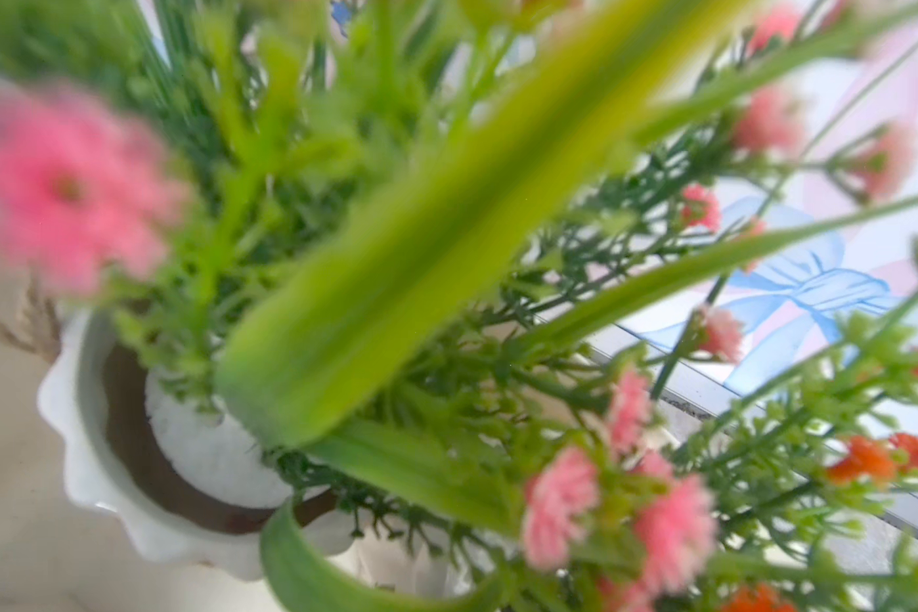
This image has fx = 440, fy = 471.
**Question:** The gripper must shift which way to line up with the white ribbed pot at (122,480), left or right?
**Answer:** Left.

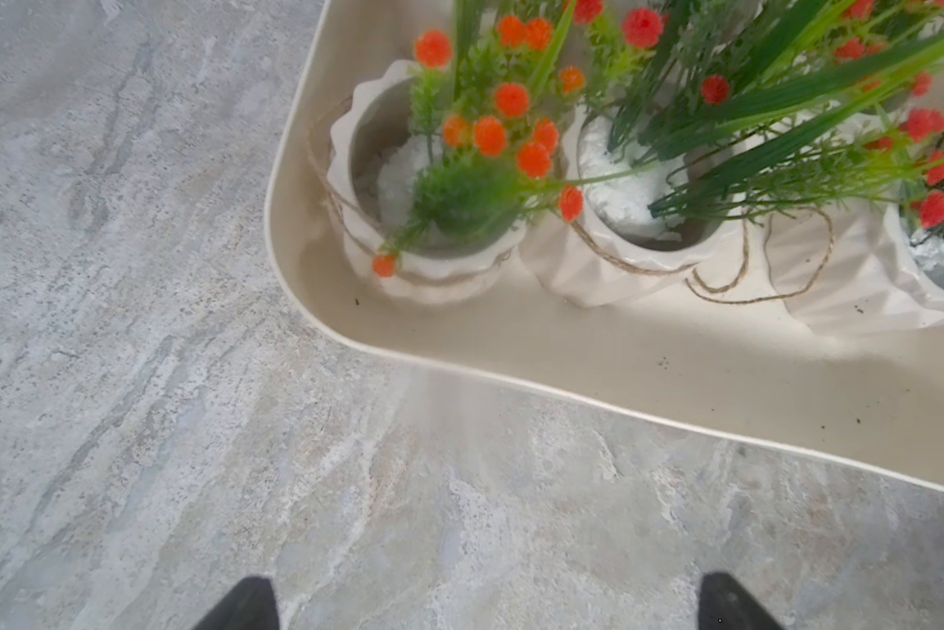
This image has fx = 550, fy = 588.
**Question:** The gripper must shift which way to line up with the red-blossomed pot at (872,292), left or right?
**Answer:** Right.

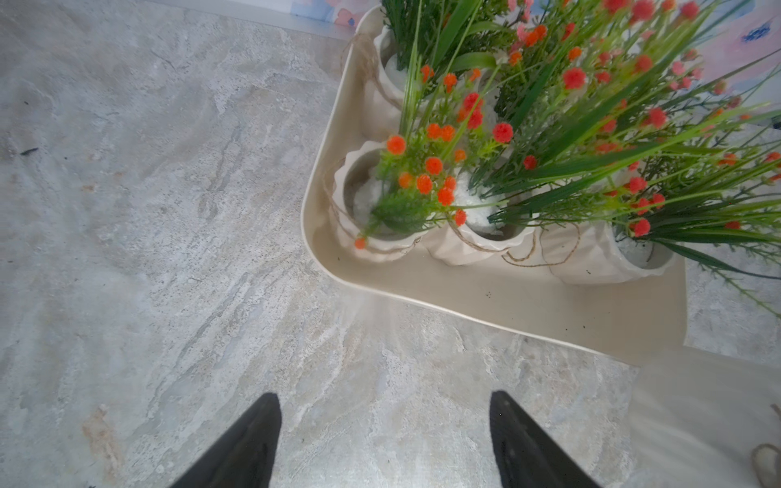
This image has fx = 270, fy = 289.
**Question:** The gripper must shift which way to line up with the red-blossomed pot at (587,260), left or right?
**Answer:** Right.

